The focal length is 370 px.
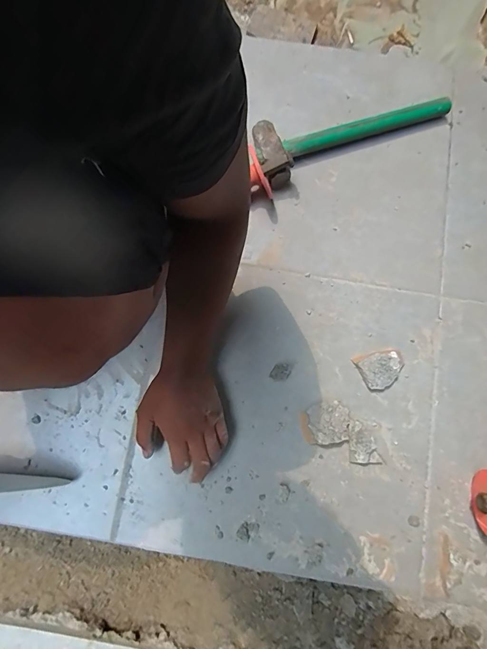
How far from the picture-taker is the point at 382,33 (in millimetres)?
844

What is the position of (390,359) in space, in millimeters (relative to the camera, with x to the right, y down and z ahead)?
(205, 49, 518)

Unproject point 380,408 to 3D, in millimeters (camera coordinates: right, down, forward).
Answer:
(191, 118, 520)

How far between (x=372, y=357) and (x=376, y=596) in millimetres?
316

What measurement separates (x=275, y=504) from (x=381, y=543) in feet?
0.485

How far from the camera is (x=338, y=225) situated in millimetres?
567

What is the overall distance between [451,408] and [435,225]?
272 mm

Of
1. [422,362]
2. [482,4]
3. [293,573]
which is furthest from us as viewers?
[482,4]

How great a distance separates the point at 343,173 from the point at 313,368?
1.023ft

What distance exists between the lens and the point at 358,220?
569 millimetres

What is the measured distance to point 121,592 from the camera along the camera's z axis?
540 millimetres

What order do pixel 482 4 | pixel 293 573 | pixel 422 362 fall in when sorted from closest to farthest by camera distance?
pixel 293 573 → pixel 422 362 → pixel 482 4

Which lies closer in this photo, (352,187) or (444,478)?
(444,478)

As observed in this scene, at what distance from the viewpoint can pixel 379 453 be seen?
1.665 ft

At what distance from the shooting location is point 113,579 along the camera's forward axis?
54.8cm

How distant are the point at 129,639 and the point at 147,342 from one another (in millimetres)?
383

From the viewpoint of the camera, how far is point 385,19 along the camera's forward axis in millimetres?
862

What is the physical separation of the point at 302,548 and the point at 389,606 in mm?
138

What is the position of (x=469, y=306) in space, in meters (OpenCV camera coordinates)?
(0.334, -0.026, 0.550)

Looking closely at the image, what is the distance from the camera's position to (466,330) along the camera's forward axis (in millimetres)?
545

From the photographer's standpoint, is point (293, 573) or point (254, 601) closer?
point (293, 573)

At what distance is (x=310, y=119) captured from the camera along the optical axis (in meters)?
0.611

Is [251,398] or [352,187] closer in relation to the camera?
[251,398]
